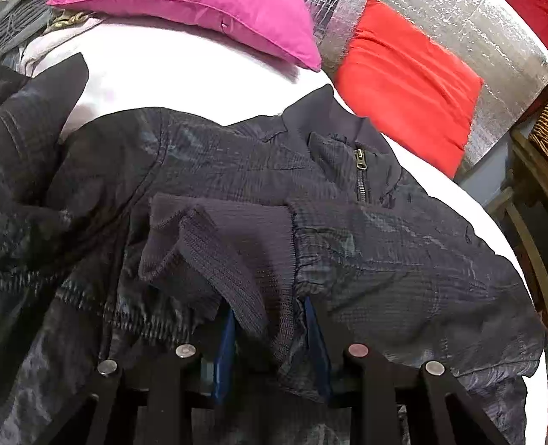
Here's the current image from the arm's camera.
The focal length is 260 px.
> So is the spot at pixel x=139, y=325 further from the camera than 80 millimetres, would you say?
yes
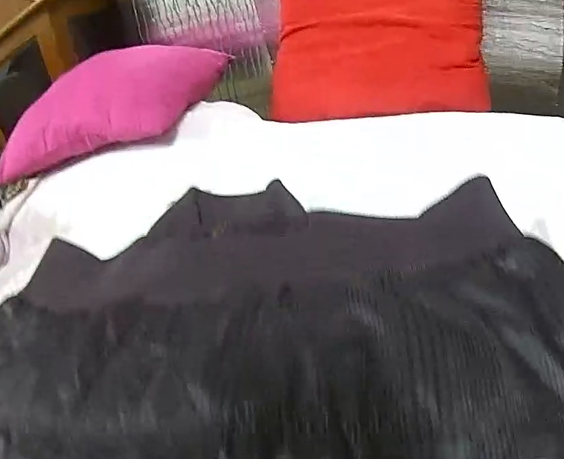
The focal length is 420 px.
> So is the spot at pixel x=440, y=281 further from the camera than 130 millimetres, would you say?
yes
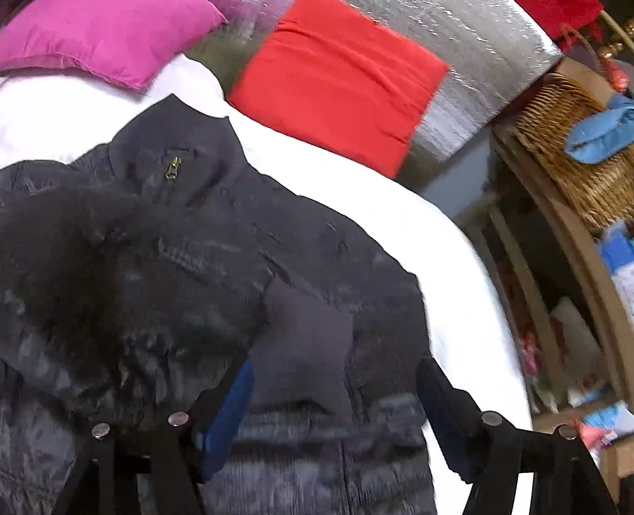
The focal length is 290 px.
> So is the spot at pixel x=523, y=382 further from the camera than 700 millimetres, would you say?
no
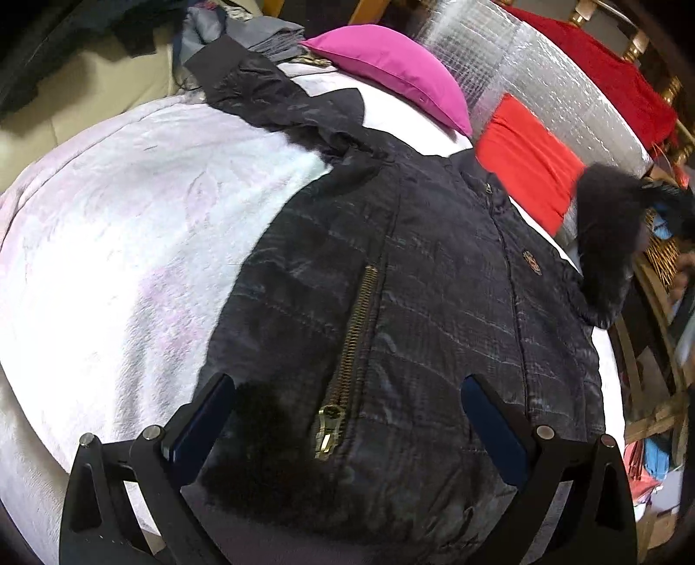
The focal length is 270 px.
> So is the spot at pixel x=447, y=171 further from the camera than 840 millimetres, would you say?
no
